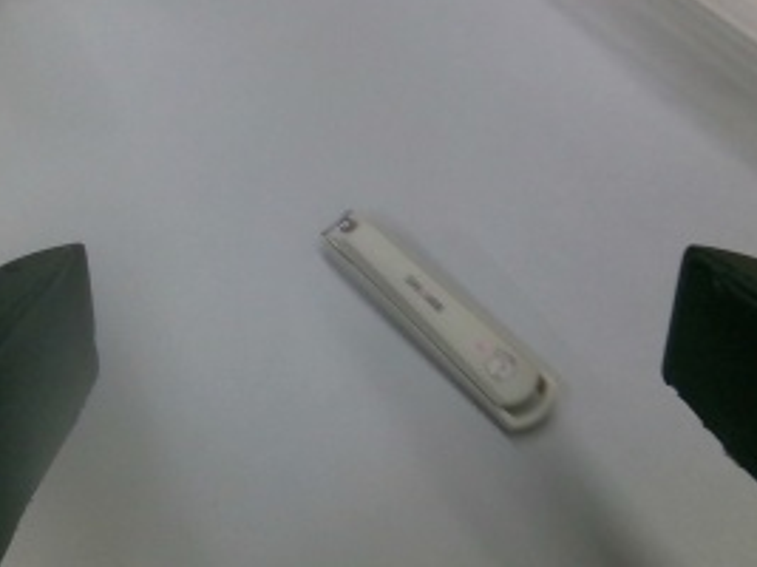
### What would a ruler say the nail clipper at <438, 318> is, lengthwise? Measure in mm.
Maybe 72 millimeters.

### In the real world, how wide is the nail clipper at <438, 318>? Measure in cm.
It's about 1.9 centimeters across.

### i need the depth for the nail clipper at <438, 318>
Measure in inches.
The depth is 6.0 inches.

